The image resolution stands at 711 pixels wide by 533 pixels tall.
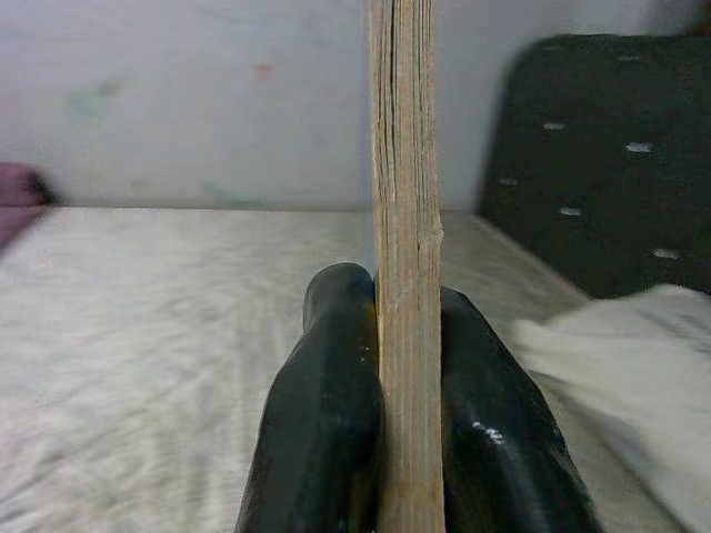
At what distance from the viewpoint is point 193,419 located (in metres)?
0.609

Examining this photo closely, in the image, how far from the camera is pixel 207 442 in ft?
1.890

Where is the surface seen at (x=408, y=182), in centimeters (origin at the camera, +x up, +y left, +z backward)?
(1.3, -0.8, -7.3)

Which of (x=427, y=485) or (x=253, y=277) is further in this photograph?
(x=253, y=277)

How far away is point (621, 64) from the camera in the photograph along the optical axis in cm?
95.4

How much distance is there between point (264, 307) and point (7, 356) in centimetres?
40.2

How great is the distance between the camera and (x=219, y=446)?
0.572m

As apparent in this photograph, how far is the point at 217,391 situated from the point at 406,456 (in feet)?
2.138

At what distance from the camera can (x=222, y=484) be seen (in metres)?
0.525

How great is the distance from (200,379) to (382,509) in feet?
2.218

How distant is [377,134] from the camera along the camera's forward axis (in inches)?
3.05

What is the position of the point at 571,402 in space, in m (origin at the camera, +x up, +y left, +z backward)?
(-0.207, -0.320, -0.681)

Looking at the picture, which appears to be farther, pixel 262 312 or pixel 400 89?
pixel 262 312

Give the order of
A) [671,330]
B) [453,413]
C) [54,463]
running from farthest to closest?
1. [671,330]
2. [54,463]
3. [453,413]

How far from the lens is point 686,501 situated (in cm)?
51.4

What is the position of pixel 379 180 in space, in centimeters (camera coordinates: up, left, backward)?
(1.4, -0.3, -7.6)

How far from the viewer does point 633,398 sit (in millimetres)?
601

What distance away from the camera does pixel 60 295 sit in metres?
0.838

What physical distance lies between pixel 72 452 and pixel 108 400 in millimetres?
87

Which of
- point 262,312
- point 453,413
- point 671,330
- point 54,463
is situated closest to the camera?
point 453,413

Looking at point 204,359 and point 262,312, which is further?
point 262,312

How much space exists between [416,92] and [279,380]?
0.052 m
